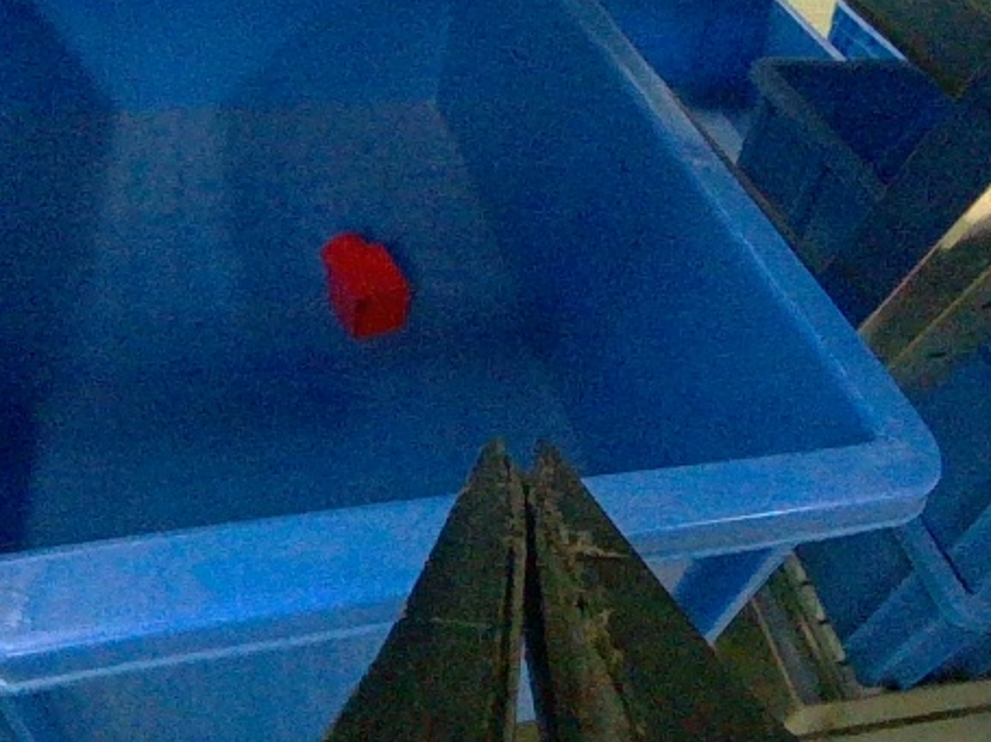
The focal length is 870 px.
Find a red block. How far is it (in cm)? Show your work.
Location: (369, 290)
Endpoints: (340, 235), (389, 332)
Span in pixels = sqrt((389 - 340)**2 + (332 - 235)**2) = 109 px
Actual span ~ 6.0 cm
Depth = focal length * actual span / span in pixels = 870 * 6.0 / 109 = 47.9 cm
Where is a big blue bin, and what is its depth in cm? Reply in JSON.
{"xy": [11, 325], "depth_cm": 46.2}
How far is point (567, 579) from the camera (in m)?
0.076
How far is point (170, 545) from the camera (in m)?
0.181
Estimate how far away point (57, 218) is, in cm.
52.6
